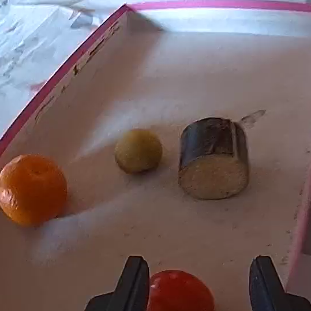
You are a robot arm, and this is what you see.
| proximity winner the red tomato at column 179, row 303 vs the small yellow-green fruit at column 138, row 151 | the red tomato |
| the small yellow-green fruit at column 138, row 151 grasp width | 0.027 m |
| the dark cut cylinder at column 213, row 160 depth estimate | 0.163 m |
